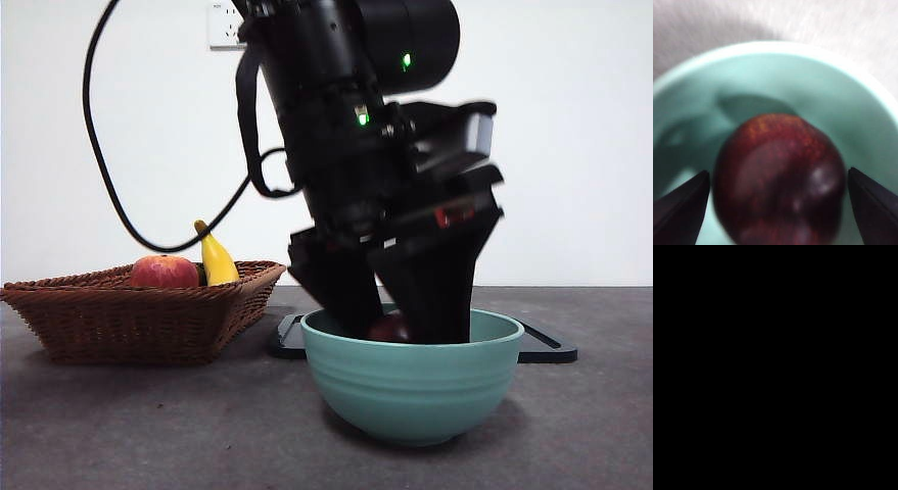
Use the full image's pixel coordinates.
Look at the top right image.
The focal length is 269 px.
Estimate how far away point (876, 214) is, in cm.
9.2
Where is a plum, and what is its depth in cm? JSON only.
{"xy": [778, 183], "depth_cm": 9.6}
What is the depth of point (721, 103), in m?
0.13
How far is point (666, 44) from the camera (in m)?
0.14
